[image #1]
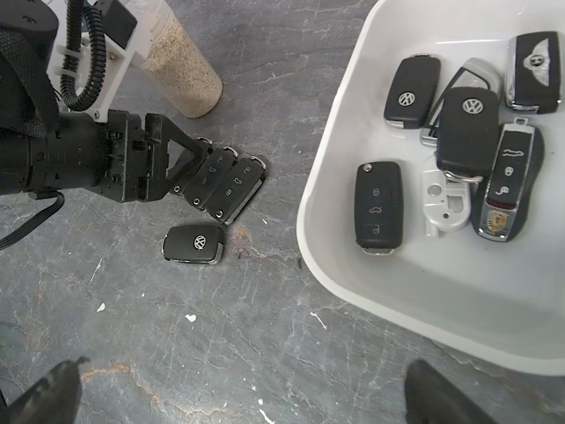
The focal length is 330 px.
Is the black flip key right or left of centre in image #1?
Right
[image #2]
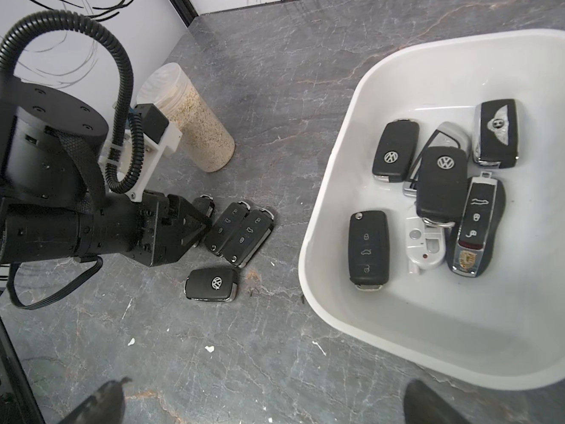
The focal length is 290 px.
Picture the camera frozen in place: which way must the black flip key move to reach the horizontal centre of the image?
Left
